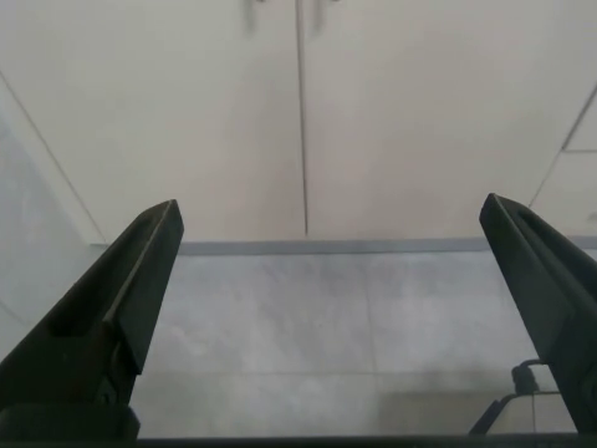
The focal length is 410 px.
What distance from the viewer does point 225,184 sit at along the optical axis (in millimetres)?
657

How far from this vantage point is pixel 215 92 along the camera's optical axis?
536 mm

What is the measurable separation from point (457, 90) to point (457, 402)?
1.620 ft

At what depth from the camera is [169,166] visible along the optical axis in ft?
2.05

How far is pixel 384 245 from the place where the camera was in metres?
0.86

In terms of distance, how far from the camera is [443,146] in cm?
60.9

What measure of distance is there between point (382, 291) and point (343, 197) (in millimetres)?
236

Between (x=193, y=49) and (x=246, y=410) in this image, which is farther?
(x=246, y=410)

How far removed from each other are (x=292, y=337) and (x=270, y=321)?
0.05m

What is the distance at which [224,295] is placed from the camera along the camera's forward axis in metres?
0.81

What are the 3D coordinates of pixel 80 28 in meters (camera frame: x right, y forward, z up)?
(-0.254, 0.471, 0.228)

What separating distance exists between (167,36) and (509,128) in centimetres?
48.2

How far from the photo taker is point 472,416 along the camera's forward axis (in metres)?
0.66

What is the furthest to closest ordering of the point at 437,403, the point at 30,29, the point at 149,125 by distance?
the point at 437,403 > the point at 149,125 > the point at 30,29

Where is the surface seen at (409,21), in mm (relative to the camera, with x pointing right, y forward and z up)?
(129, 471, 236)

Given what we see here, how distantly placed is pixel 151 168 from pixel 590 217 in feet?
2.55

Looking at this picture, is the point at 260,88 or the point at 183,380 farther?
the point at 183,380

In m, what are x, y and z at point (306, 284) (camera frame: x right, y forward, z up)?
(0.015, 0.822, -0.122)

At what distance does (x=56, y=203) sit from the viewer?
663 millimetres

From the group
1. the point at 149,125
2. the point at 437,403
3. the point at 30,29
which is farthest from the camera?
the point at 437,403

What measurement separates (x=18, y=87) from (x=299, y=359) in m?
0.59

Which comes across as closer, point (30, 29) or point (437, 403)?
point (30, 29)

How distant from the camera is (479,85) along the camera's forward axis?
53.5 centimetres
